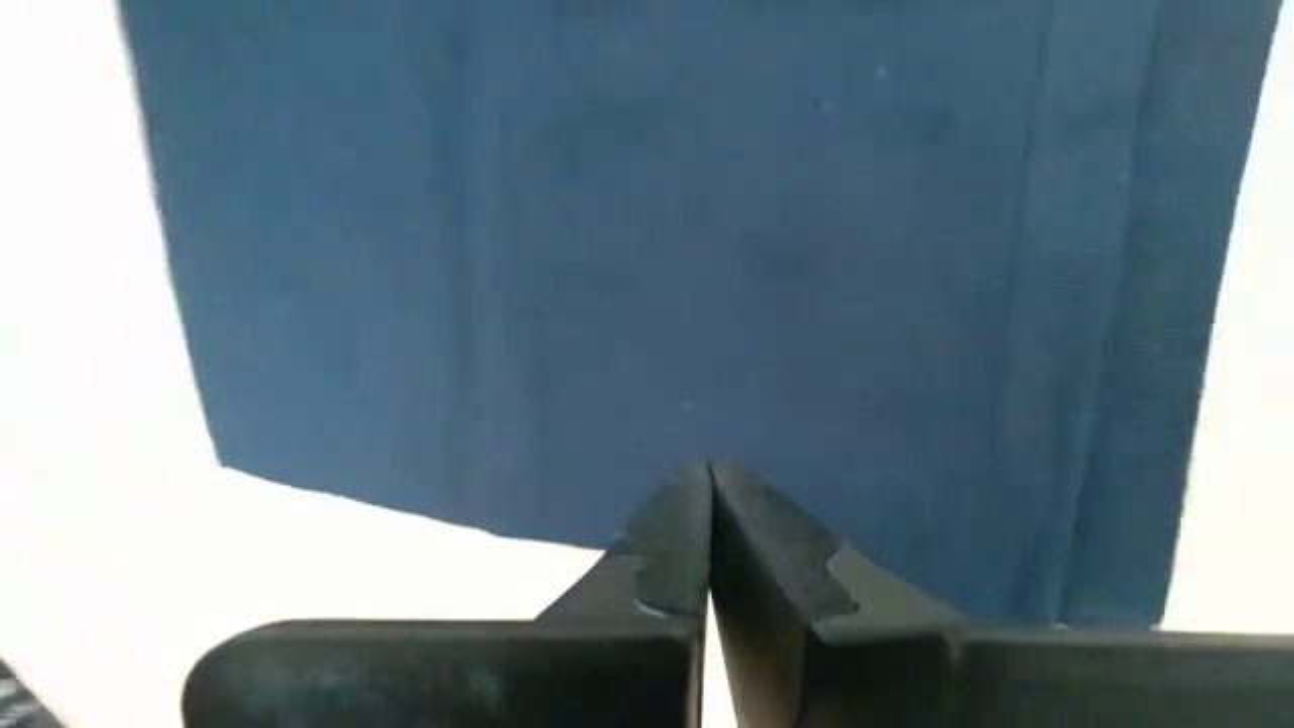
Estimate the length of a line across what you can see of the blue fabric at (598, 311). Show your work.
Physical size ≈ 23.6 cm
Edges: (182, 311), (1210, 311)
Size in the image = 1210 - 182 = 1028 px
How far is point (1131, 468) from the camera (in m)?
0.111
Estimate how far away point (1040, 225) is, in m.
0.107
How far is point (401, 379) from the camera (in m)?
0.163
